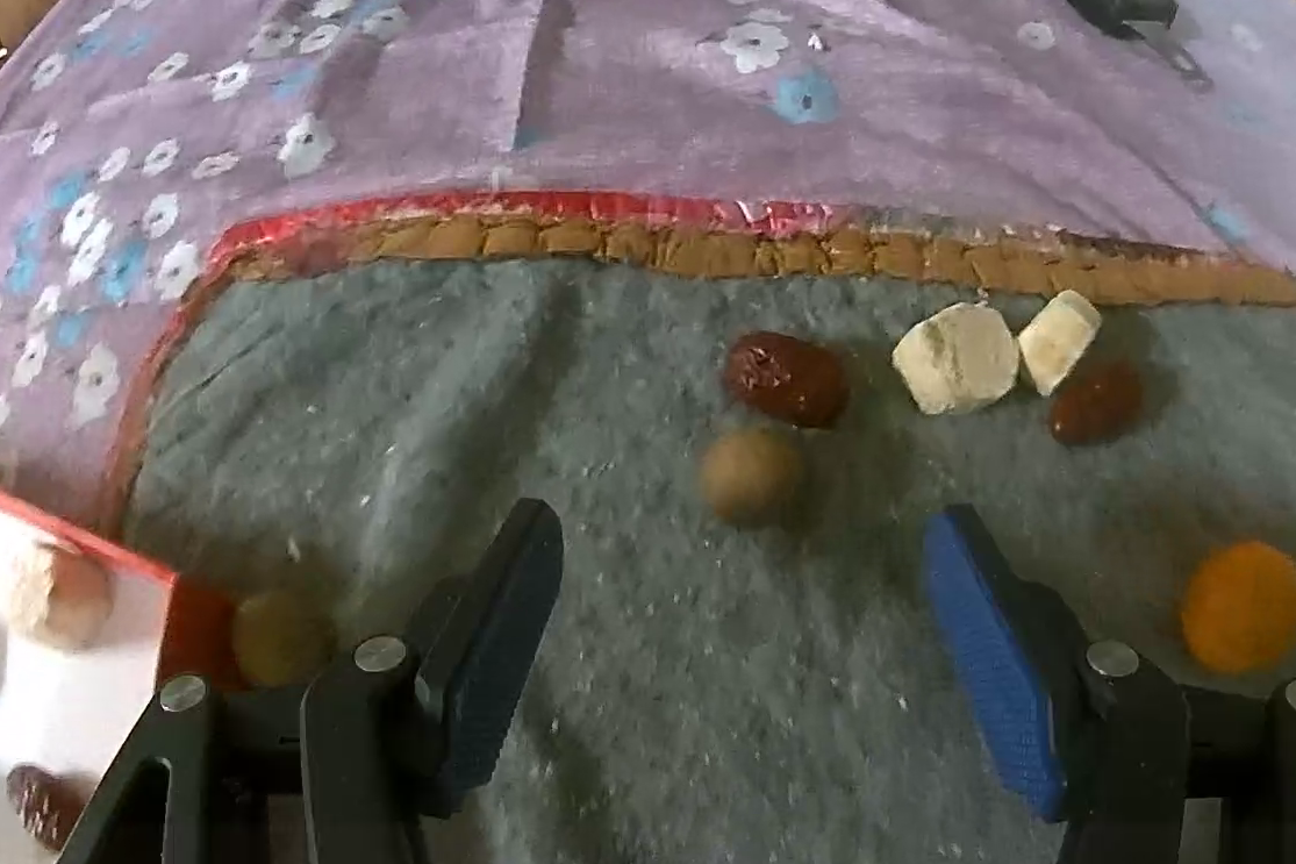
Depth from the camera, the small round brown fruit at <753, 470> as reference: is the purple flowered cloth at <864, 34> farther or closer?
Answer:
Farther
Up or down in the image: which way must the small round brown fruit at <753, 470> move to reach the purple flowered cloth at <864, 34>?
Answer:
Up
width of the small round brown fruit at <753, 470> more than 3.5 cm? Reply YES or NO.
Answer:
NO
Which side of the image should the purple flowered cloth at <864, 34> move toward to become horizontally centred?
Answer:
Left
